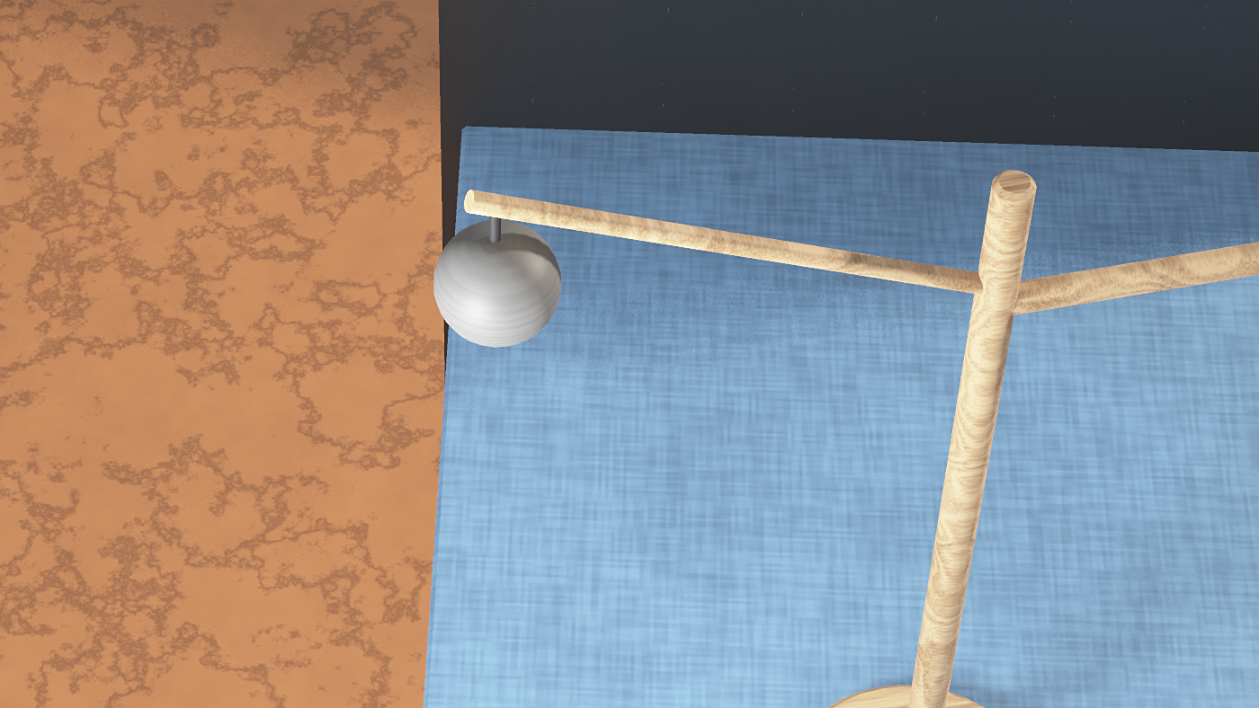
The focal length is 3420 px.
The ball at pixel (497, 284) is at a depth of 1.05 m.
Pixel (943, 624) appears at a camera distance of 1.25 m.
The z-distance from the camera to pixel (129, 397) is 2.60 m.
Along the camera's viewing axis, pixel (818, 413) is 1.49 m out.
The estimated distance from pixel (1220, 540) to the ball at pixel (497, 284) is 0.51 m.
The distance between the lens and pixel (46, 123) is 2.78 m.
